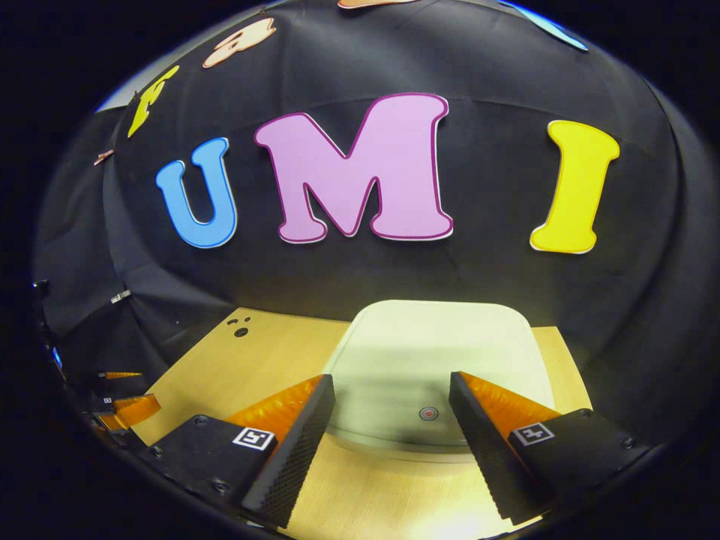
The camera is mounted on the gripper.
pixel 204,336 camera depth = 81 centimeters.
straight-line distance pixel 382,267 to pixel 484,412 = 43 centimeters.
pixel 335,264/pixel 477,276 farther from lens = Pixel 335,264.
Euclidean distance pixel 302,371 to pixel 335,264 = 32 centimeters.
range offset pixel 297,235 behind pixel 484,412 = 41 centimeters.
sensor-to-pixel 382,267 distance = 50 centimeters.
pixel 302,371 depth value = 55 centimeters.
